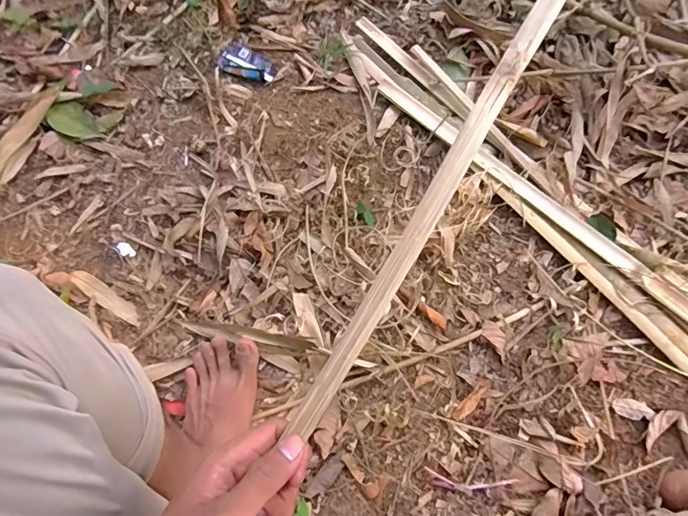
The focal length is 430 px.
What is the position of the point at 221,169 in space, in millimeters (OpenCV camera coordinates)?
(-193, -139, 672)

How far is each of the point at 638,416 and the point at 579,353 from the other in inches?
4.48

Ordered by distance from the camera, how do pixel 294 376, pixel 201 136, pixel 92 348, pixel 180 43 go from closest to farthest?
1. pixel 92 348
2. pixel 294 376
3. pixel 201 136
4. pixel 180 43

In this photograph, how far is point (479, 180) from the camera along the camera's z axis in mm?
666

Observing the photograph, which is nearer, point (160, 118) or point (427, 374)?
point (427, 374)

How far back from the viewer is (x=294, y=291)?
0.642 metres

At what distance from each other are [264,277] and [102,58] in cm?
49.1

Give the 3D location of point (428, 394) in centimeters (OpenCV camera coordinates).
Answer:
(12.1, 19.6, 62.3)

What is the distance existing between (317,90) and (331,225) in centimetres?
24.2

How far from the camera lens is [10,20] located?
29.60 inches

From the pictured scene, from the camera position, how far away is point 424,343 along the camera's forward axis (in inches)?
24.70

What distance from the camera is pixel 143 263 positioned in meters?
0.644

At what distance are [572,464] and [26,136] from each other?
0.933m

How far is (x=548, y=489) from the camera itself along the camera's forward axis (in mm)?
576

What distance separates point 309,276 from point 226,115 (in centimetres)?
29.4

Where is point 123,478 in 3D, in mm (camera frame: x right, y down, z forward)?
(-149, 149, 292)

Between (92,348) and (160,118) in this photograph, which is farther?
(160,118)

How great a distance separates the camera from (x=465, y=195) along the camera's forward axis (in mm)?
667

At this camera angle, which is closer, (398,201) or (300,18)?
(398,201)

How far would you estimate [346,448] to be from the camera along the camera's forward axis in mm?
582

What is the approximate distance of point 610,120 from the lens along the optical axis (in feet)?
2.405

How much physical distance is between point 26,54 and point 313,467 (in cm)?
82.3

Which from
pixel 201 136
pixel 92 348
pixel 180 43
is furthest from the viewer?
pixel 180 43
